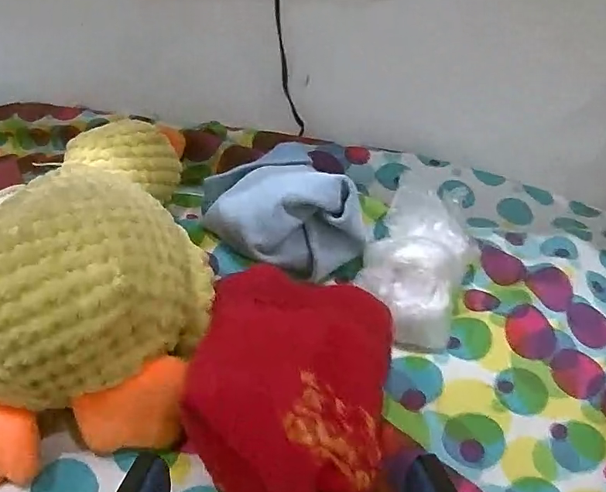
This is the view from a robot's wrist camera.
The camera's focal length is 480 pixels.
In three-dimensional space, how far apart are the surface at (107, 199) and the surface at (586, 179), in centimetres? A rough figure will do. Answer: 30 centimetres
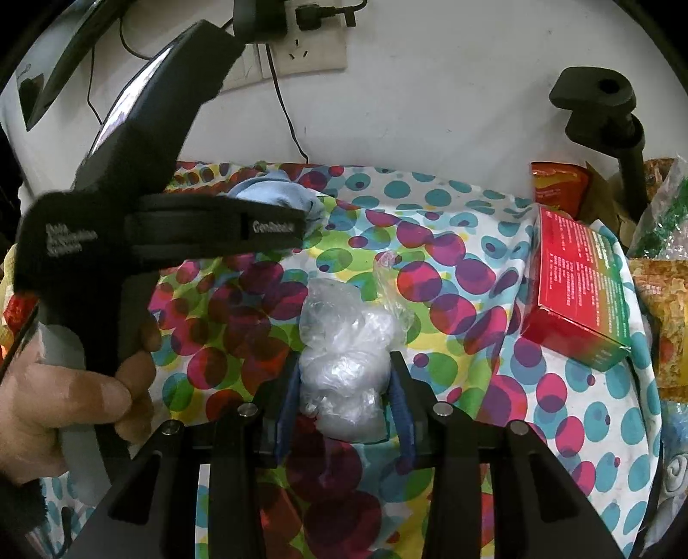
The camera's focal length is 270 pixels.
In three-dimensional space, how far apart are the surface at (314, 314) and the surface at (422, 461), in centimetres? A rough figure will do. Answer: 8 centimetres
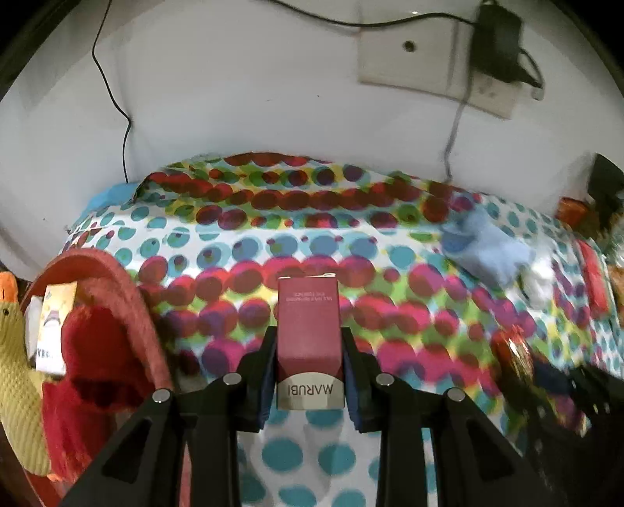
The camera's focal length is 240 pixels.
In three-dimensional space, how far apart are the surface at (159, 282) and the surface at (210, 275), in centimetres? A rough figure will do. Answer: 5 centimetres
